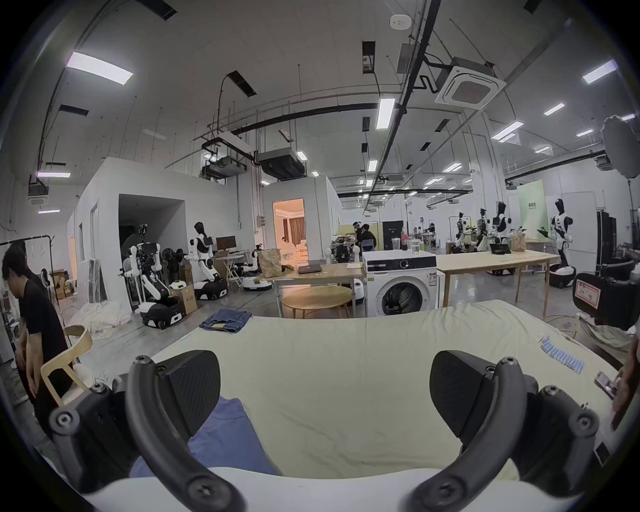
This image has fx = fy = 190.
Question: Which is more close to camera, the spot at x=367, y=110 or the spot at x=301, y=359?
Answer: the spot at x=301, y=359

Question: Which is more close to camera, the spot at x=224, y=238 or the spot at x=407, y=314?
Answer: the spot at x=407, y=314

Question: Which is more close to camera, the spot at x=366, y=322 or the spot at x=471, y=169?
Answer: the spot at x=366, y=322

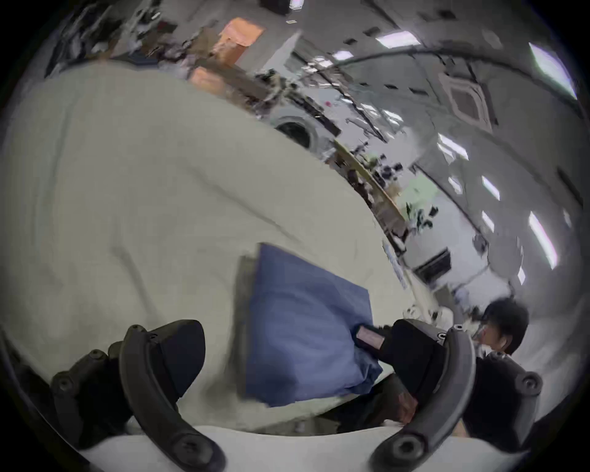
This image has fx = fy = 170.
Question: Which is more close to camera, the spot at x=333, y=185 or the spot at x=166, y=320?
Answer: the spot at x=166, y=320

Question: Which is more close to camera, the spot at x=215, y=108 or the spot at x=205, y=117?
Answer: the spot at x=205, y=117

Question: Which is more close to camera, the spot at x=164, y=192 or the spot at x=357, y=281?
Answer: the spot at x=164, y=192

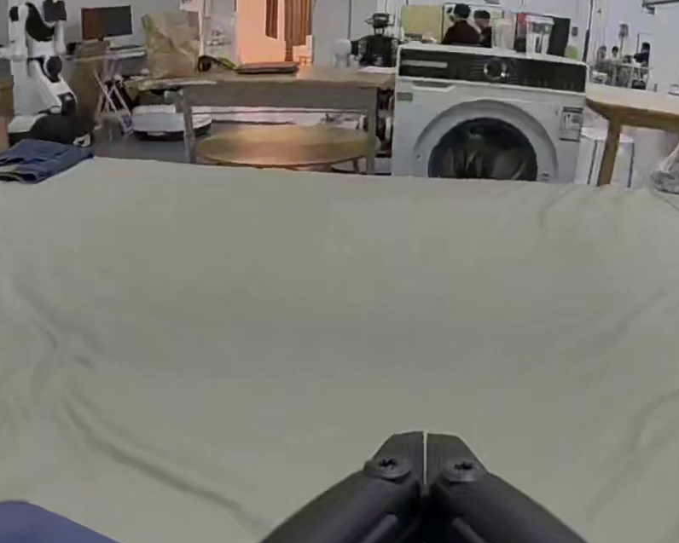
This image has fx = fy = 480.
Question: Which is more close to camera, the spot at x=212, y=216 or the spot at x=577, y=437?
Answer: the spot at x=577, y=437

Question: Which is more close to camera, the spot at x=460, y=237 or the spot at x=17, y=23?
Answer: the spot at x=460, y=237

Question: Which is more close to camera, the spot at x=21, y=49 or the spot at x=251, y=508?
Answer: the spot at x=251, y=508

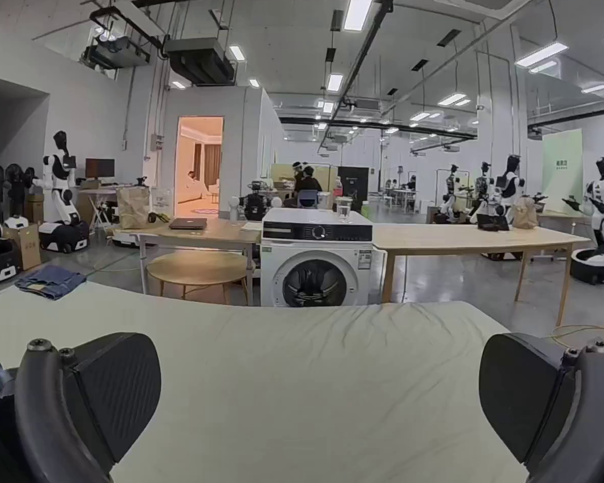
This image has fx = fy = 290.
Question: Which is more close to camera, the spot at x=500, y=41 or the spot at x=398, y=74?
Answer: the spot at x=500, y=41

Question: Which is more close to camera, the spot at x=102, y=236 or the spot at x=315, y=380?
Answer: the spot at x=315, y=380

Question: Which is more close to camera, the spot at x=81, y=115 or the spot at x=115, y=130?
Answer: the spot at x=81, y=115

